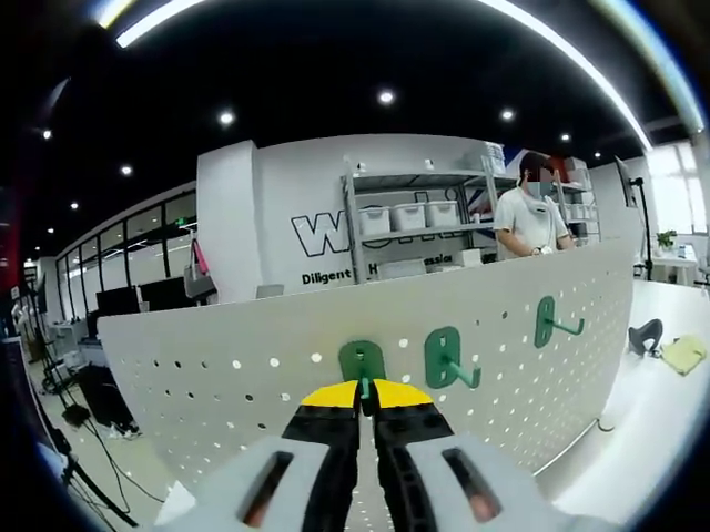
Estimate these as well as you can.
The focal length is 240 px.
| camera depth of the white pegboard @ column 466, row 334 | 0.14 m |
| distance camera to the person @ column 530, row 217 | 1.12 m |
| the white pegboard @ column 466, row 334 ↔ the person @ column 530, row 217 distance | 1.43 m |
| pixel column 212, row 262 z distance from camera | 2.11 m |
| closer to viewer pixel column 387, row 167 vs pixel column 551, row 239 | pixel column 551, row 239 |
